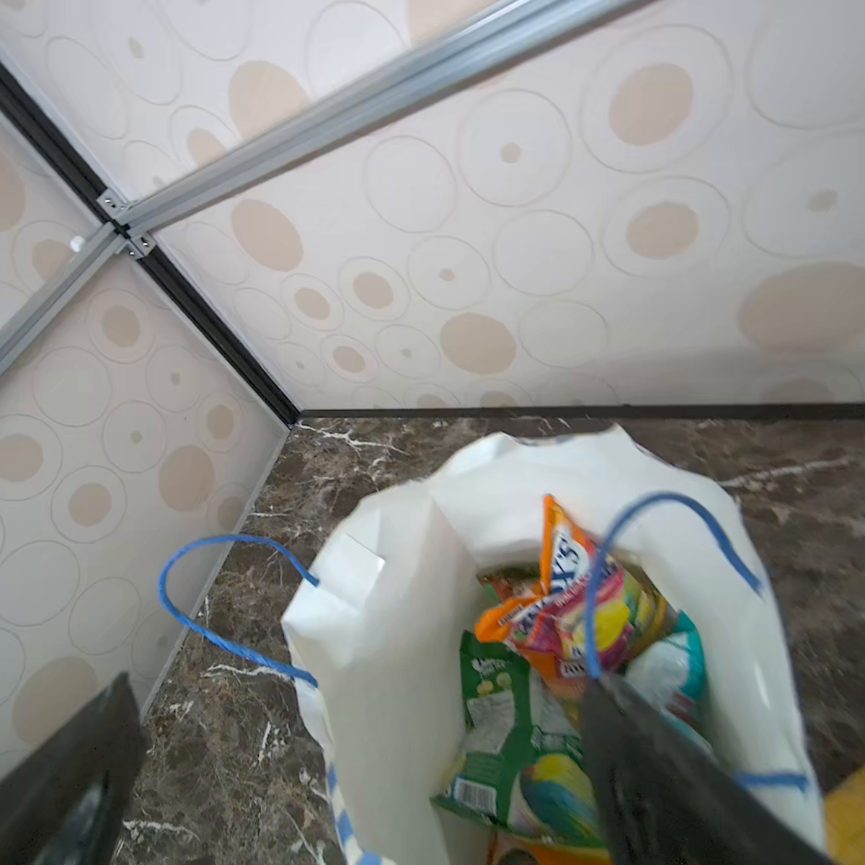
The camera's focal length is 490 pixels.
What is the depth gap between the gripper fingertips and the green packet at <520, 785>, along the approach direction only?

Roughly 0.158 metres.

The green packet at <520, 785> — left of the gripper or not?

Nope.

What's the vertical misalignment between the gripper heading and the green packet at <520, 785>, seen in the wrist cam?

0.306 metres down.

